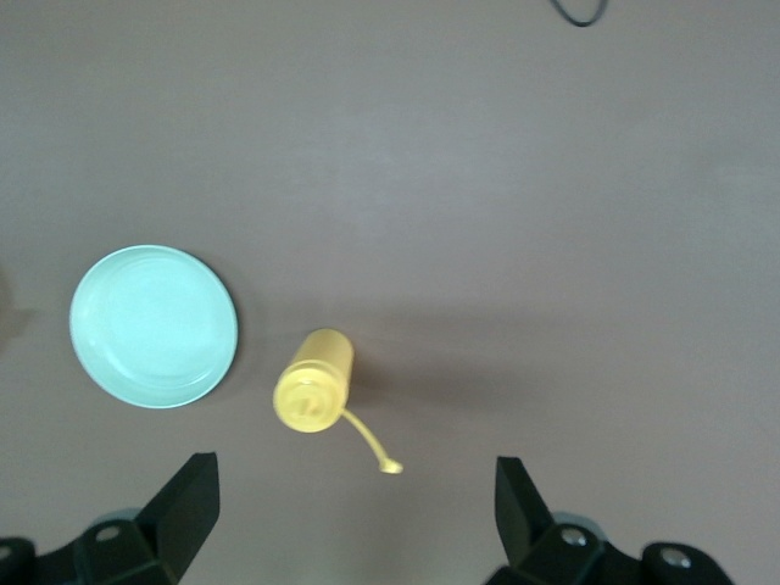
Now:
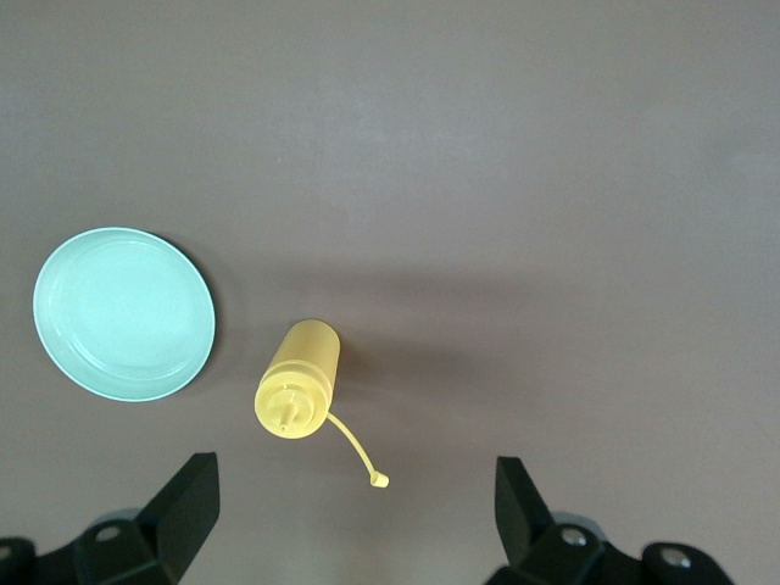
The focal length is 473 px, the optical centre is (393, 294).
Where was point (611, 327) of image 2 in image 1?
[609, 331]
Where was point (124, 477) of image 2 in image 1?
[150, 482]
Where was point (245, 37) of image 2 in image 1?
[265, 72]
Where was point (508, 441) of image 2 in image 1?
[515, 444]
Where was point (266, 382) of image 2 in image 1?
[284, 379]
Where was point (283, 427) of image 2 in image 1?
[301, 420]
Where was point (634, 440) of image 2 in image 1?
[637, 441]
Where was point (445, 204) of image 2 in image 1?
[448, 218]
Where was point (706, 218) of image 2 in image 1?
[695, 226]
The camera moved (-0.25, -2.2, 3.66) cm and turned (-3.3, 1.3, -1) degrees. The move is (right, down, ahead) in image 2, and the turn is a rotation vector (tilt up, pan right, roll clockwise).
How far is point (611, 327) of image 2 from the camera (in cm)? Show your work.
In image 1: (609, 331)
Lens distortion: small
Without the rotation = (609, 331) rotated by (3.3, -1.3, 1) degrees = (595, 307)
Disparity in y = 307 - 327 = -20 px
Pixels from centre = 307 - 294 = 13 px
Depth = (focal length * move down - pixels from centre * move ahead) / disparity = (473 * (-2.2) - 13 * 3.66) / (-20) = (-1040.6 - 47.58) / (-20) = -1088.18 / (-20) = 54.4 cm
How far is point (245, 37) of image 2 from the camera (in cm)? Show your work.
In image 1: (265, 72)
Lens distortion: small
Without the rotation = (265, 72) rotated by (3.3, -1.3, 1) degrees = (254, 34)
Disparity in x = 254 - 245 = 9 px, too small to triangulate
Estimated depth ~ 48.5 cm
